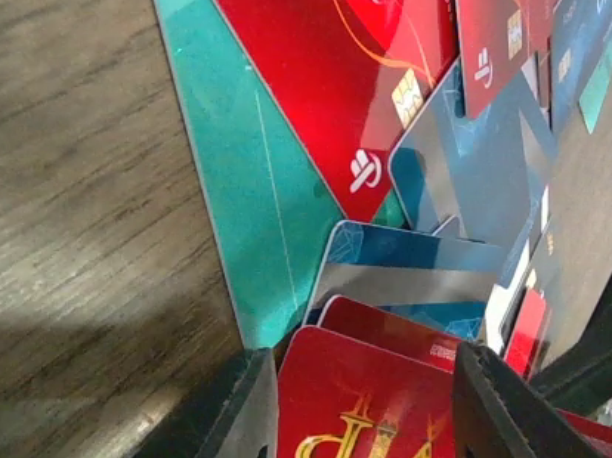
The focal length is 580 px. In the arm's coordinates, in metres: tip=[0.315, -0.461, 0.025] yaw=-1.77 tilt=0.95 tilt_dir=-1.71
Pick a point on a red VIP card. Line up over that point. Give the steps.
Red VIP card: at (365, 424)
Going straight down, the gripper lands at: (304, 352)
Error right in the image ≈ 0.006 m
Error up in the image ≈ -0.016 m
Image right, in the arm's axes = (cos(yaw), sin(yaw)) = (cos(-1.77), sin(-1.77)) = (-0.198, -0.980)
Image up, in the arm's axes = (-sin(yaw), cos(yaw)) = (0.980, -0.198)
Move = error right × image right + error up × image up = 0.006 × (-0.198, -0.980) + (-0.016) × (0.980, -0.198) = (-0.017, -0.003) m
Target = tip + move = (0.315, -0.461) + (-0.017, -0.003) = (0.298, -0.464) m
Distance to move = √((-0.017)² + (-0.003)²) = 0.017 m
Lined up already (within 0.02 m)? 0.017 < 0.02, so yes
